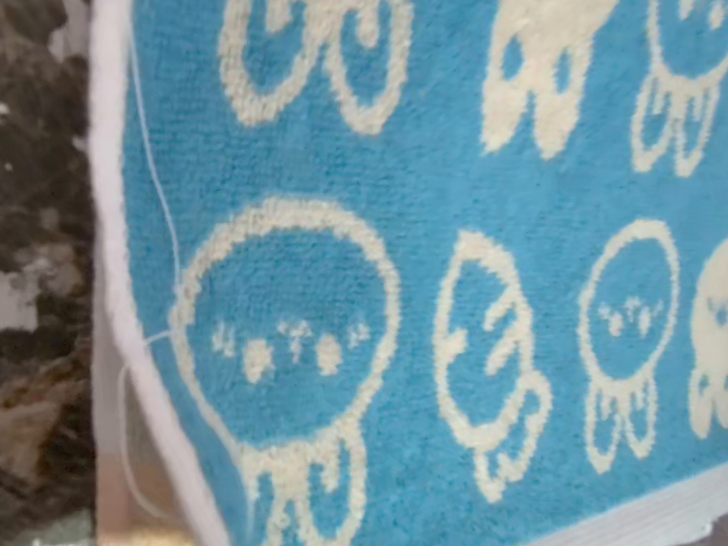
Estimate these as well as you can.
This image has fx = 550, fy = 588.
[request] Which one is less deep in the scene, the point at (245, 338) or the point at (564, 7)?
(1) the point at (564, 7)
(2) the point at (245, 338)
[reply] 2
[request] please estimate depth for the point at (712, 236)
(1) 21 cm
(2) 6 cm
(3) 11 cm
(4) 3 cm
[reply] 1
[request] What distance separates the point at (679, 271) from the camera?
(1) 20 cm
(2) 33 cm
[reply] 1
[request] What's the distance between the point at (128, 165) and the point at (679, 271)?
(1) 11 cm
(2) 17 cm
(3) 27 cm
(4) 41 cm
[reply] 2
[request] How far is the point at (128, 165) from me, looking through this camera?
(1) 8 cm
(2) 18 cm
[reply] 1
